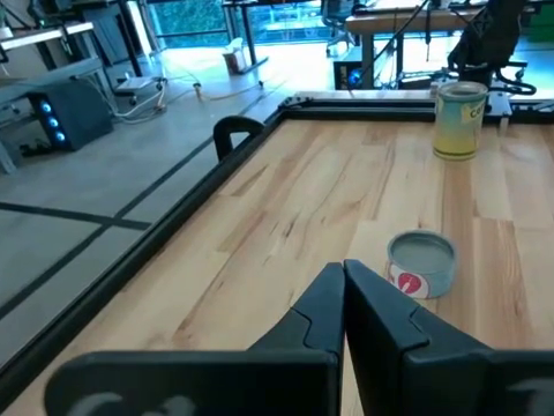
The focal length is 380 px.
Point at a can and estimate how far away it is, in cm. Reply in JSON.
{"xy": [462, 96], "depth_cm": 51.8}
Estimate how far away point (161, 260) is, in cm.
44.4
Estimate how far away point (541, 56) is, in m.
3.441
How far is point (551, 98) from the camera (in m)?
0.652
